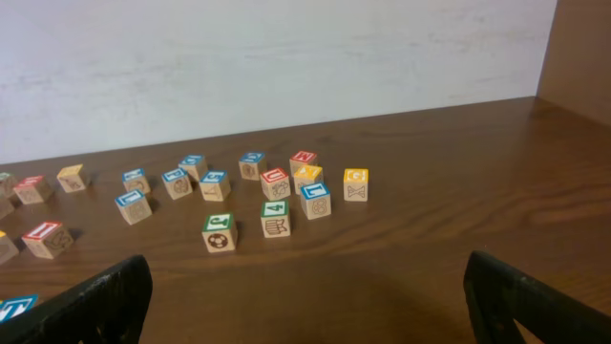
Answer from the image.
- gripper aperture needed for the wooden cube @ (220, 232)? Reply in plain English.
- It's about 1.4 inches across.
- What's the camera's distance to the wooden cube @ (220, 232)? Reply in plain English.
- Depth: 13.0 inches.
